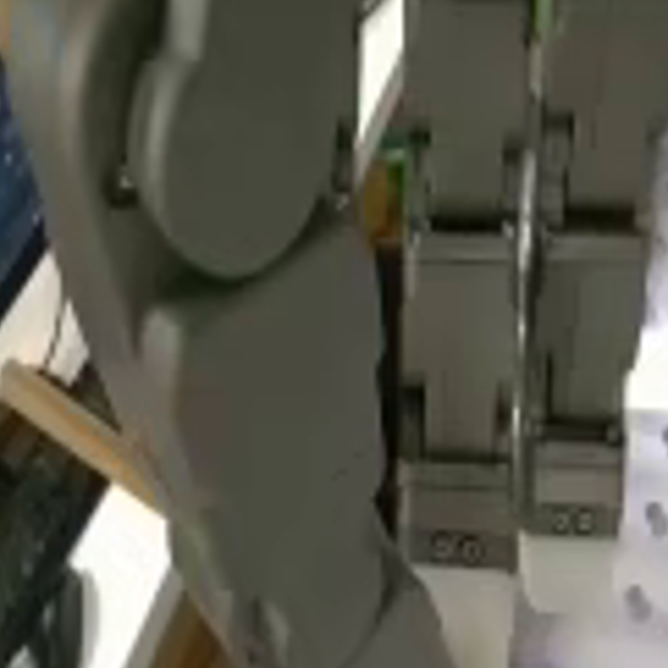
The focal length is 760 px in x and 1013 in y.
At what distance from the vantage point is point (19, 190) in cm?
87.4

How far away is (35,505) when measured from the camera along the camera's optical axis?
0.731 metres

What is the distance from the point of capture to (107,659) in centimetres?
55.1

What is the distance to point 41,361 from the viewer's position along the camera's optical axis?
0.956 metres

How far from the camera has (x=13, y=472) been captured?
807 millimetres

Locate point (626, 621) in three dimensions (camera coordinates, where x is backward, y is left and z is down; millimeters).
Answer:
(-243, -99, 74)

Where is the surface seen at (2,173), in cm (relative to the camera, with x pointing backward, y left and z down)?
(-86.6, 35.1, -12.7)

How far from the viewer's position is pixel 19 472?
795mm

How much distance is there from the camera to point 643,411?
11.03 inches

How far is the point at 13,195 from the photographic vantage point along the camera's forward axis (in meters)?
0.870

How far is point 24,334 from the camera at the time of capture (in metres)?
1.049

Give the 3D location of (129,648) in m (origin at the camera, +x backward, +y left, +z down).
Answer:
(-0.541, 0.143, 0.167)
